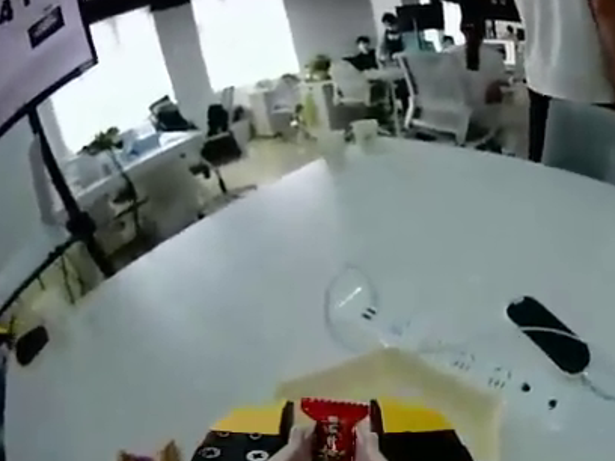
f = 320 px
Prompt: closest to cam between pixel (146, 83) and pixel (238, 223)?
Response: Pixel (238, 223).

Prompt: How far away does pixel (115, 386) sit from the point where this was shot?
Response: 33.8 centimetres.

Prompt: In the actual world, pixel (238, 223) is how far from pixel (116, 390)?
Response: 41.1 centimetres.

Prompt: Estimate how far from the lens pixel (596, 326) is.
Response: 24.2 centimetres.

